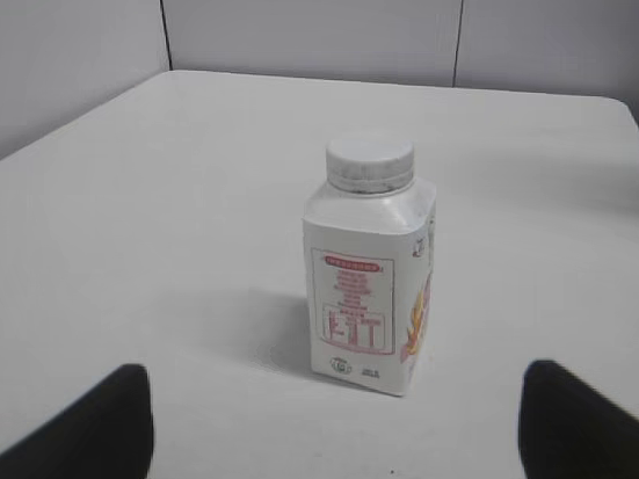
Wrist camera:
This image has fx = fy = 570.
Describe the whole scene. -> A single white bottle with a screw-on lid and red printed text stands upright on a plain, light-coloured table. Two dark, blurry gripper tips poke in at the lower left and lower right corners. Behind the table is a plain greyish background.
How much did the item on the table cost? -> Can't tell from the photo.
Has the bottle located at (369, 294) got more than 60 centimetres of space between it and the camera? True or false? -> False.
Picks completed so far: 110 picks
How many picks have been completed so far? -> So far, 110 picks have been completed.
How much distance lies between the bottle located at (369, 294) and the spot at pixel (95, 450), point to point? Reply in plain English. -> I get 20.7 centimetres.
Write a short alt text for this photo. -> A white plastic bottle with red printing stands on a pale tabletop between two dark gripper tips.
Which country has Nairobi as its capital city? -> Nairobi is the capital of Kenya.
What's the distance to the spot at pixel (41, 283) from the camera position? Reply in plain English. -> Somewhere near 39.3 centimetres.
